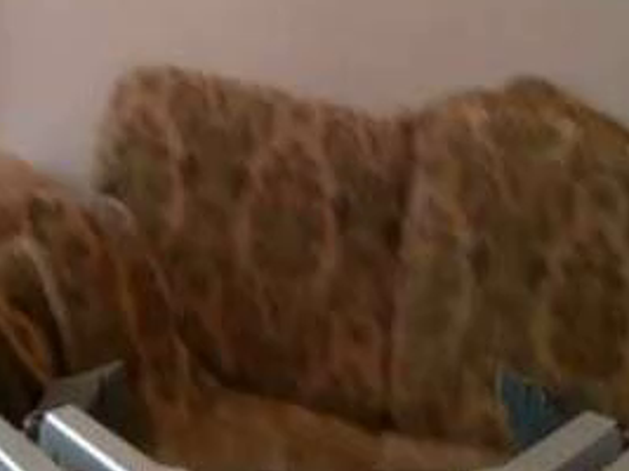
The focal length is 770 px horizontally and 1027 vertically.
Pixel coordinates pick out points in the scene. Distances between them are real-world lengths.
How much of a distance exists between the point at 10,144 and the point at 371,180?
1100 millimetres

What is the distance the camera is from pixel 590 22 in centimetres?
195.6

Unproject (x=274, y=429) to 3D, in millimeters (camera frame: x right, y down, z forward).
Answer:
(-85, 295, 1607)

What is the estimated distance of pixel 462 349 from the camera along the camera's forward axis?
1.716m

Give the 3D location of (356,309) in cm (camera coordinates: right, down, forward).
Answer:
(9.3, 12.1, 175.4)

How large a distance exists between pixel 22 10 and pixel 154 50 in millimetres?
414

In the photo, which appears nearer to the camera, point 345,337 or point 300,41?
point 345,337

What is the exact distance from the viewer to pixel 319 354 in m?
1.748

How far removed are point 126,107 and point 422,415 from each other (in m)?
0.873

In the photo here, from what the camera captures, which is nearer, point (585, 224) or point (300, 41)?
point (585, 224)

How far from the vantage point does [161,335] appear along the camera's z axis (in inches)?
60.61

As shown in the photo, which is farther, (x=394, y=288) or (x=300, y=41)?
(x=300, y=41)

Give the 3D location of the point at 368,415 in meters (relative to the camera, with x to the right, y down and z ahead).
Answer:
(0.116, 0.292, 1.732)

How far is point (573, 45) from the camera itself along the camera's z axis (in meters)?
1.966

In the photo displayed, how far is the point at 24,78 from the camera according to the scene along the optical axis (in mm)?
2158

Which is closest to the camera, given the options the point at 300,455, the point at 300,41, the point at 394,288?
the point at 300,455

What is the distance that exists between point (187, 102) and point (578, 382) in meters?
0.990

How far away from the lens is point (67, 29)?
2.125 metres

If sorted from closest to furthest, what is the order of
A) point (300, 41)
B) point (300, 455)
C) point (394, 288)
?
point (300, 455)
point (394, 288)
point (300, 41)

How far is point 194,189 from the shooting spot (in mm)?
1793

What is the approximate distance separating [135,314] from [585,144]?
102.0 cm

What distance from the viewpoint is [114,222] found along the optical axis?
4.984 ft

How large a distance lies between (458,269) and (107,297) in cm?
77.3
